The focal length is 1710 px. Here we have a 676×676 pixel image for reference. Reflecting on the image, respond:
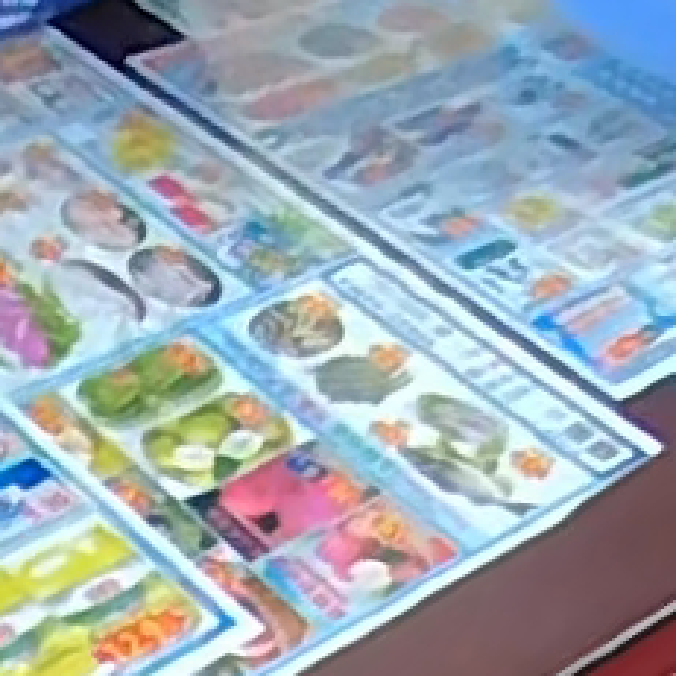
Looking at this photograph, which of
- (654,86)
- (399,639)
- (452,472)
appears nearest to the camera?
(399,639)

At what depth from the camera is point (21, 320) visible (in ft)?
1.91

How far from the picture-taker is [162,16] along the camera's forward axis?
76.7cm

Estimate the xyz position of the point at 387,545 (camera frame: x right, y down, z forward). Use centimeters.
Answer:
(1.5, 6.0, 49.7)

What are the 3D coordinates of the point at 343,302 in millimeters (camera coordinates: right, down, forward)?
(2, -12, 594)

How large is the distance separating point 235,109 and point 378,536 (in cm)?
25.8

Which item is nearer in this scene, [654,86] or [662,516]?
[662,516]

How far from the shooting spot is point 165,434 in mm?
538

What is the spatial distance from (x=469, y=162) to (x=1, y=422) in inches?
8.88

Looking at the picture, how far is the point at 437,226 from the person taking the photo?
63.4 cm

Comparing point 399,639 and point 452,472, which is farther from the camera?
point 452,472

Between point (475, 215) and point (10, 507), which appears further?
point (475, 215)

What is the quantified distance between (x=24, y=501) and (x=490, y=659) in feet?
0.48

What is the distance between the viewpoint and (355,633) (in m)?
0.47

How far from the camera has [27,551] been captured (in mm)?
494

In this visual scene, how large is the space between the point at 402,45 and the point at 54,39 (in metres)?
0.15

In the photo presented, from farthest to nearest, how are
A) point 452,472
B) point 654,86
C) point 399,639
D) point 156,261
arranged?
1. point 654,86
2. point 156,261
3. point 452,472
4. point 399,639

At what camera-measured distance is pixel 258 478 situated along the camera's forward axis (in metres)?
0.52

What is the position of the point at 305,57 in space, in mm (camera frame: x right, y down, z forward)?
(-13, -120, 740)

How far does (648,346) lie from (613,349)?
0.01 m

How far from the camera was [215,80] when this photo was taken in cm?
72.4

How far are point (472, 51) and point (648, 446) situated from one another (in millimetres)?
261

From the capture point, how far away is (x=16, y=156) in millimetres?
672
